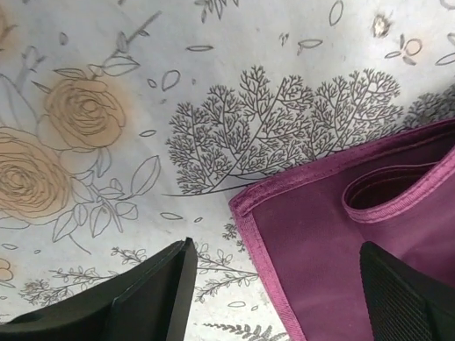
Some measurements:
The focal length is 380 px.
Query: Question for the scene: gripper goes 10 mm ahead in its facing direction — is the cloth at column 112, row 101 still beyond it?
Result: Yes.
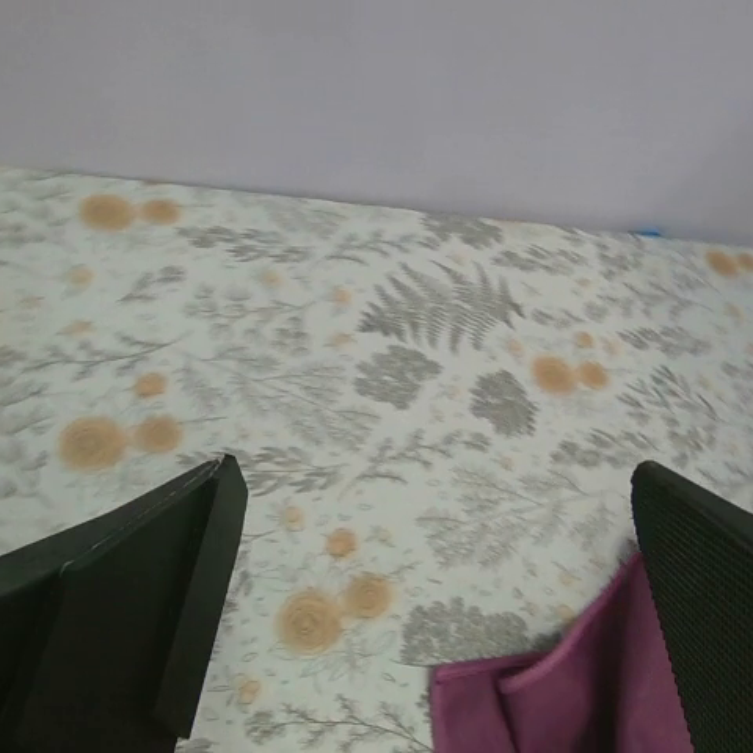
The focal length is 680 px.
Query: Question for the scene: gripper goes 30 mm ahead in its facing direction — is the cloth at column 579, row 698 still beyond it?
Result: Yes.
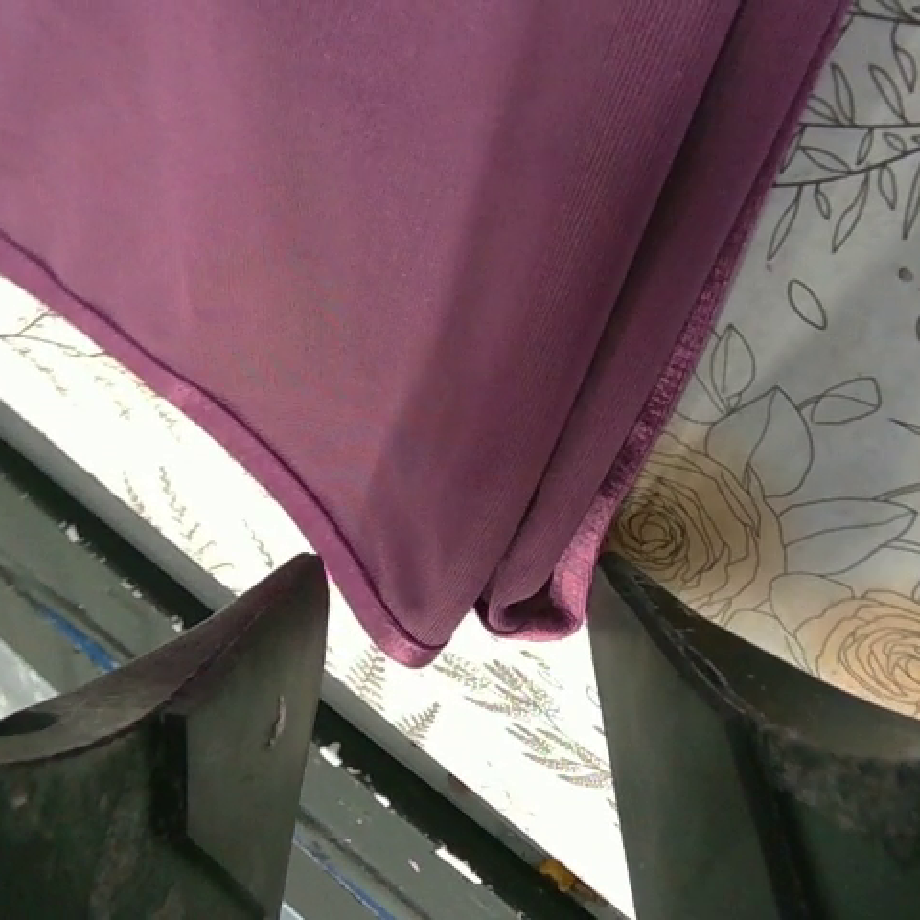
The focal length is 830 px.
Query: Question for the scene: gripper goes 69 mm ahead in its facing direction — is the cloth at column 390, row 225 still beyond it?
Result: No.
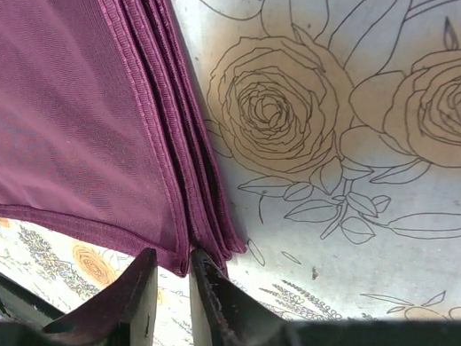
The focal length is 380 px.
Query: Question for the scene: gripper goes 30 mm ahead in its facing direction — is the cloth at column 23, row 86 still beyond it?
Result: Yes.
